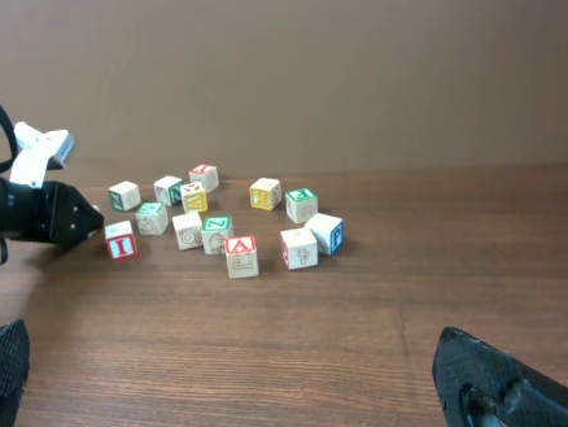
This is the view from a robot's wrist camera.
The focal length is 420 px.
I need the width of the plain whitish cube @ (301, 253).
around 3.6 cm

